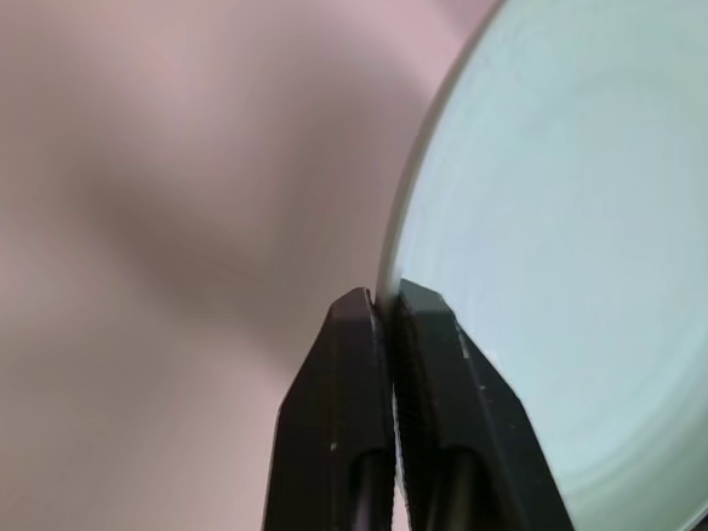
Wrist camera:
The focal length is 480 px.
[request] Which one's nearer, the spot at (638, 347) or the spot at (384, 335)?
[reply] The spot at (384, 335) is nearer.
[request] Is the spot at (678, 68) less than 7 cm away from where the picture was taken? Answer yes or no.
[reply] no
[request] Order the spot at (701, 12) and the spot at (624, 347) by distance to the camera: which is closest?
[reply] Closer: the spot at (701, 12)
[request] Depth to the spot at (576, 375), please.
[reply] Roughly 14.7 cm from the viewpoint.
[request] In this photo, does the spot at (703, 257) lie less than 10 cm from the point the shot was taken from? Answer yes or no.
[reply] no
